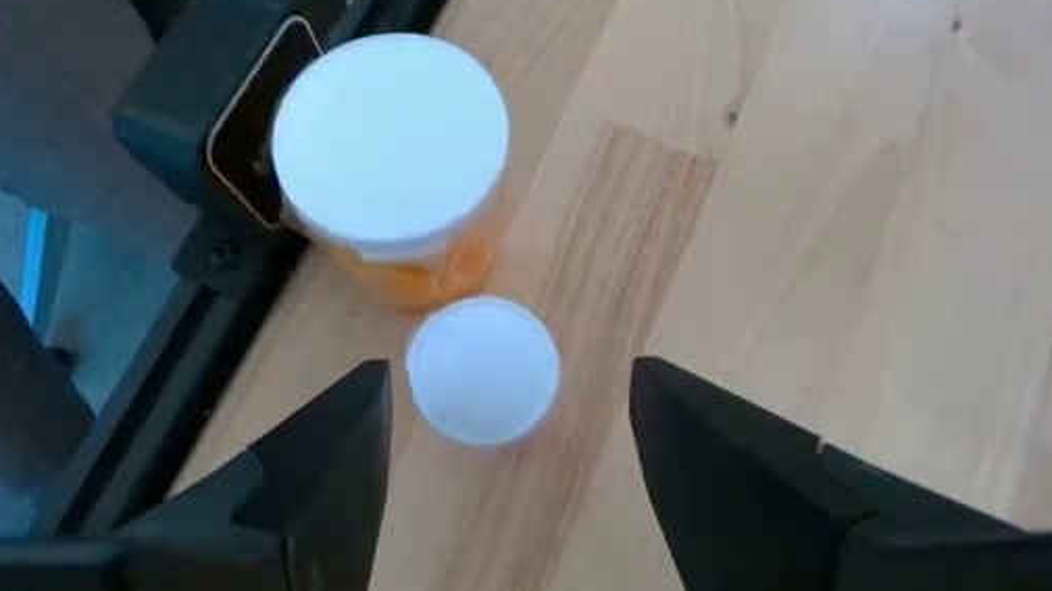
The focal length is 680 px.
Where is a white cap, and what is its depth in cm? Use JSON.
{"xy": [390, 123], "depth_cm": 13.0}
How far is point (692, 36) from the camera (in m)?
0.208
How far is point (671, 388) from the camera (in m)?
0.095
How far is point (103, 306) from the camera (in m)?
1.003
